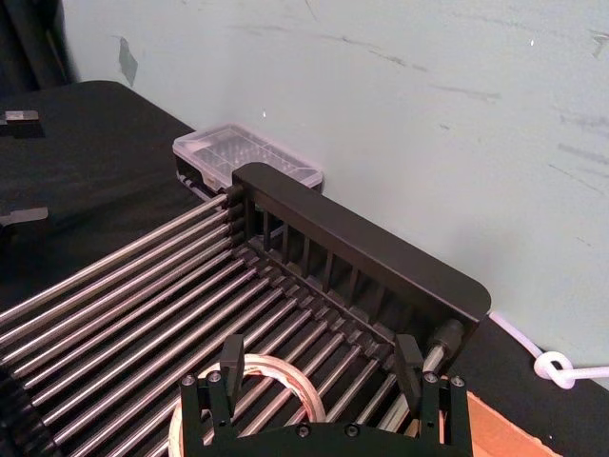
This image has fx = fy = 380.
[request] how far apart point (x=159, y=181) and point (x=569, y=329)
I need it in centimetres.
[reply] Measured in 3D, the distance from point (x=159, y=181) to point (x=569, y=329) is 43.3cm.
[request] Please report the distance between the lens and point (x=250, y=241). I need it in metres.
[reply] In camera coordinates, point (x=250, y=241) has a depth of 0.349m.
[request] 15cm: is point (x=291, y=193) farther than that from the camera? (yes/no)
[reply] yes
